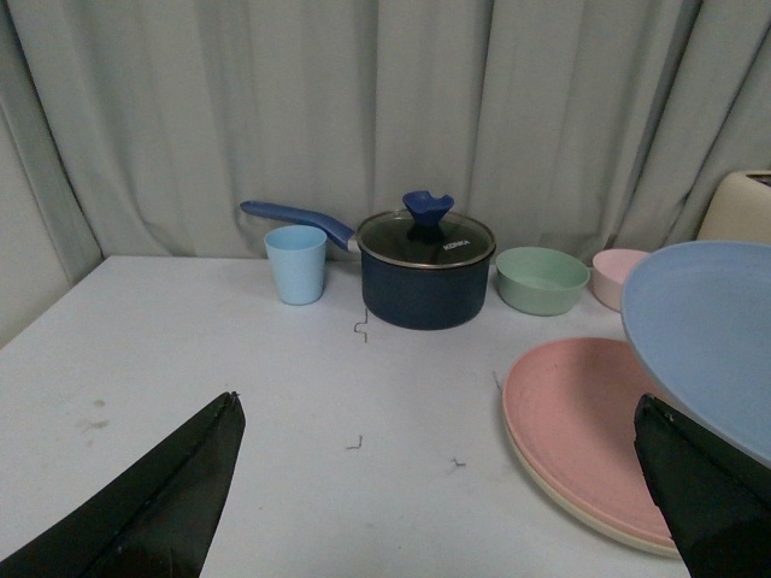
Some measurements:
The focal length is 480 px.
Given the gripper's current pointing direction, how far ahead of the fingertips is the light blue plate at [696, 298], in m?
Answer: 0.262 meters
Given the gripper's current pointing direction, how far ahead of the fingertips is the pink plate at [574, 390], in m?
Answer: 0.282 meters
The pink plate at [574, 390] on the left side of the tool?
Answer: no
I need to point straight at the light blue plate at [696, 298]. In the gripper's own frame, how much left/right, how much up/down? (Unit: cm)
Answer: right 24.9 centimeters / down 12.9 centimeters
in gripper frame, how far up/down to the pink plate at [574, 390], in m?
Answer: down 0.246 meters
